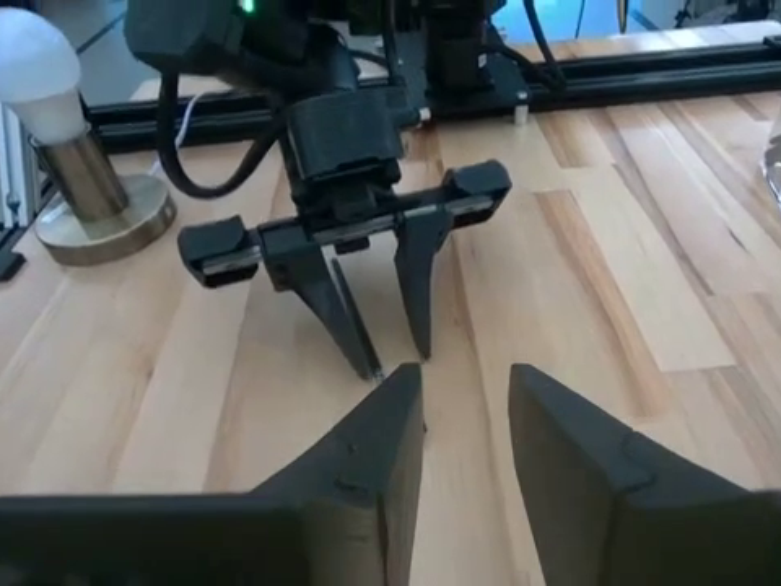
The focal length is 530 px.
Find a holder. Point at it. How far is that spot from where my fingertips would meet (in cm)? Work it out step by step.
Where the fingertips would meet: at (471, 386), depth ~ 10.9 cm
Holder: at (108, 214), depth ~ 38.0 cm
Ahead = object depth - fingertip depth = 38.0 - 10.9 = 27.1 cm
Right of the fingertips ~ -23.6 cm
Down from the fingertips ~ -7.8 cm
Straight-line distance = sqrt(ahead**2 + right**2 + down**2) = sqrt(27.1**2 + (-23.6)**2 + (-7.8)**2) = 36.8 cm
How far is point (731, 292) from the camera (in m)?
0.312
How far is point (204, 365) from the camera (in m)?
0.300
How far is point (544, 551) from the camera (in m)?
0.086
